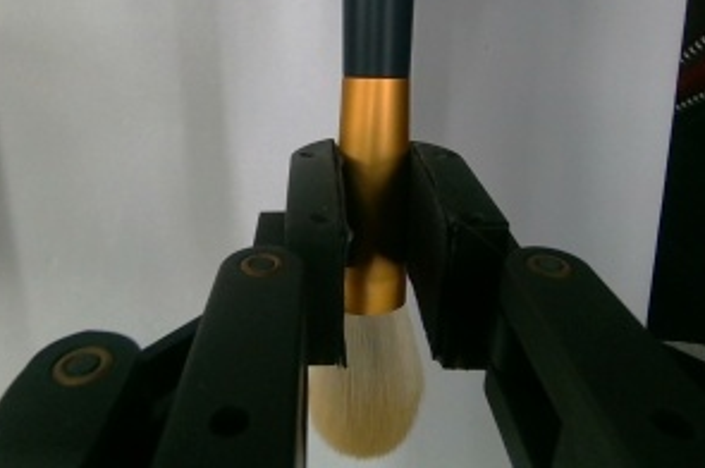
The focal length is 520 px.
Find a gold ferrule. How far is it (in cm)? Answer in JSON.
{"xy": [374, 96], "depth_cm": 8.2}
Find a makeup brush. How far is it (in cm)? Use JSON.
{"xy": [364, 395], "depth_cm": 9.3}
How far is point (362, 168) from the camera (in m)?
0.088
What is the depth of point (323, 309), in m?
0.073
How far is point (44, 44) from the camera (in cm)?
18.5
